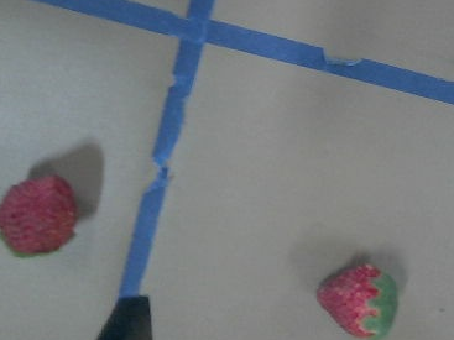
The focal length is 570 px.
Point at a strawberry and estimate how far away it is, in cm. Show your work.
Location: (358, 296)
Endpoints: (337, 273), (390, 325)
Span in the image = sqrt((390 - 337)^2 + (325 - 273)^2) = 74 px
True span ≈ 3.2 cm
Distance = focal length * true span / span in the image = 570 * 3.2 / 74 = 24.6 cm
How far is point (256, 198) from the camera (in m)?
0.259
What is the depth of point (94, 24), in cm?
23.0
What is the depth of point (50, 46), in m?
0.232
